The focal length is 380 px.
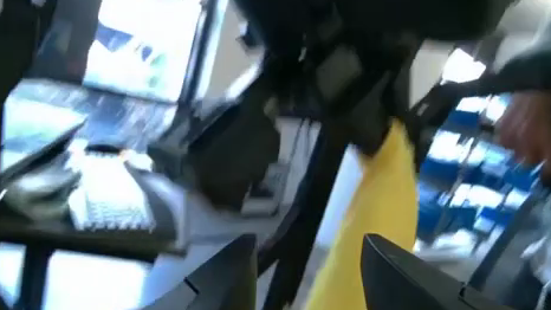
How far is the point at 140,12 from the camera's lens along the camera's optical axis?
276.2 centimetres

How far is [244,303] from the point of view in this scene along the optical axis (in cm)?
8.0

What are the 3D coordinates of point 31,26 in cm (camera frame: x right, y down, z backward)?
(-18.6, -9.8, -29.5)

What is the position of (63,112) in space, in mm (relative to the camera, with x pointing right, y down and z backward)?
(-597, -117, -1075)

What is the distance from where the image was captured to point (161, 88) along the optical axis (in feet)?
9.54

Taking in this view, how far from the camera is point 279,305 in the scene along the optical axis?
520 millimetres

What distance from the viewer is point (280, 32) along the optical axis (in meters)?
0.14

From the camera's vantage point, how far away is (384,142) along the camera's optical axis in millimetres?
184

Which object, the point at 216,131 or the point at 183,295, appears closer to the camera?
the point at 183,295

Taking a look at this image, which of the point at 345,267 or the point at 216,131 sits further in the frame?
the point at 345,267

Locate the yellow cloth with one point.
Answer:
[354,275]

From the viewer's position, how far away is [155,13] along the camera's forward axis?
2.78 meters

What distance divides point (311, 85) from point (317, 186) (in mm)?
343

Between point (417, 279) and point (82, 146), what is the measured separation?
3.505ft

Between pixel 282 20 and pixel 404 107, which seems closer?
pixel 282 20

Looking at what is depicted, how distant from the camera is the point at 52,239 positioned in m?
0.62

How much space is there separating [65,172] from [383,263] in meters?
0.84

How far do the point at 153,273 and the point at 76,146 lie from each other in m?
0.46
